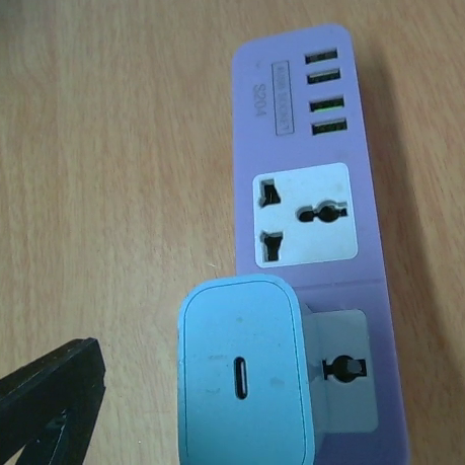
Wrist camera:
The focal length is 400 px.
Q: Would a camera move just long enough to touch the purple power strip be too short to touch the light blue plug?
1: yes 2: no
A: 2: no
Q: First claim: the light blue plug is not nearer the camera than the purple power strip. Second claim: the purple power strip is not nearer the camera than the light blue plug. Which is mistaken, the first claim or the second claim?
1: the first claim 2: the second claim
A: 1: the first claim
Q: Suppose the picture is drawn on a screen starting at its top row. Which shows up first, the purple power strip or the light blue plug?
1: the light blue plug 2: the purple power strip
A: 2: the purple power strip
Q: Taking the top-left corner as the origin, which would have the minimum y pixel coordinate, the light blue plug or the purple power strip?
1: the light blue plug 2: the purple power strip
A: 2: the purple power strip
